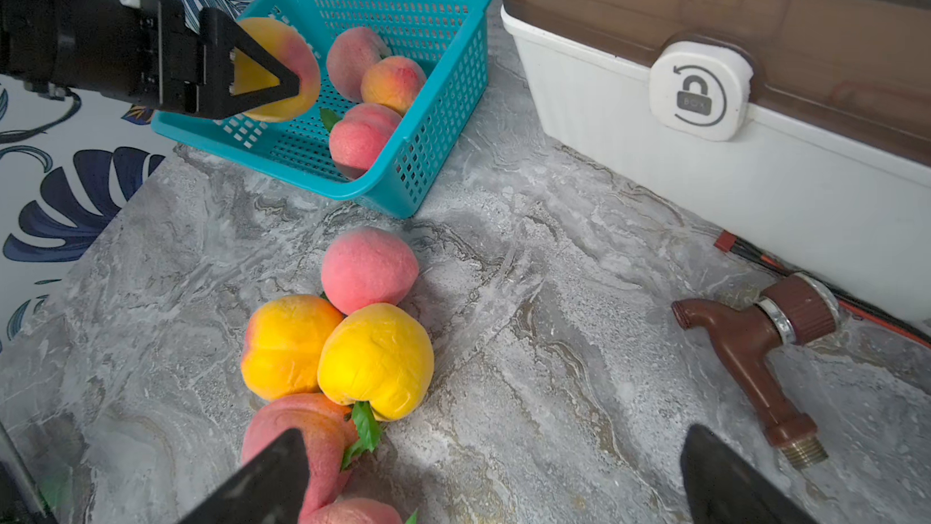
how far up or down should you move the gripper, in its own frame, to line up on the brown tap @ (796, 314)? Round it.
Down by 6 centimeters
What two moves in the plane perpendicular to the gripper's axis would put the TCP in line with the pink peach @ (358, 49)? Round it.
Left by 16 centimeters, then up by 7 centimeters
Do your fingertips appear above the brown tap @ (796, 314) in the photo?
No
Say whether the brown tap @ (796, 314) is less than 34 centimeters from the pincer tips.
Yes
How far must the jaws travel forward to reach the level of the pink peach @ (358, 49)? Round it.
41 centimeters
